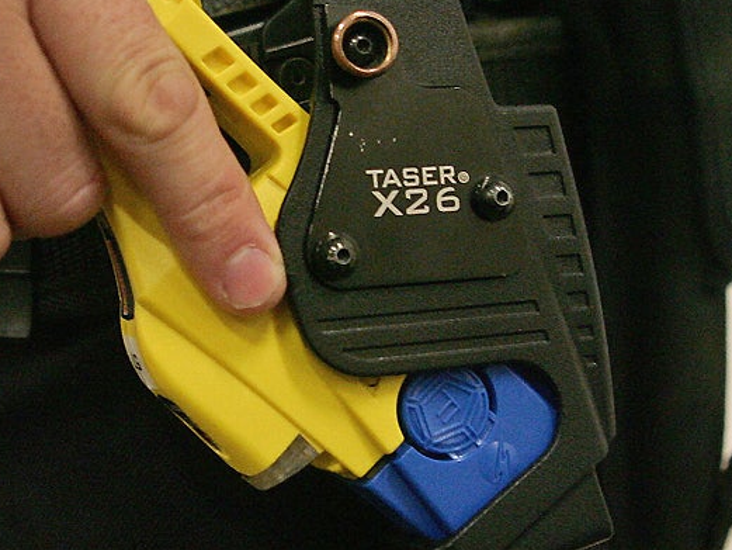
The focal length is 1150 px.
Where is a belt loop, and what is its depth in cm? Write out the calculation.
Position in the image: (10, 296)
Endpoints: (3, 338), (18, 242)
Size in the image = √((18 − 3)² + (338 − 242)²) = 97 px
Physical size ≈ 2.4 cm
Depth = focal length × physical size / size in the image = 1150 × 2.4 / 97 = 28.5 cm
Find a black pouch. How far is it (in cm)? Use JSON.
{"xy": [663, 184], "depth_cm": 35.8}
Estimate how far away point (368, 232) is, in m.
0.27
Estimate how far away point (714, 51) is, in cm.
34.7
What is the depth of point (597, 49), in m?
0.36
